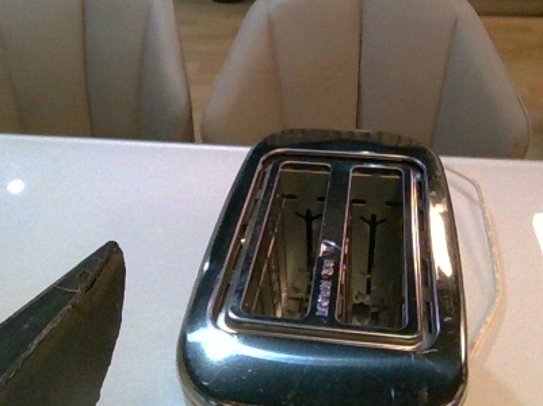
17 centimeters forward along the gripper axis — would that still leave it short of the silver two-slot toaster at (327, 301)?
No.

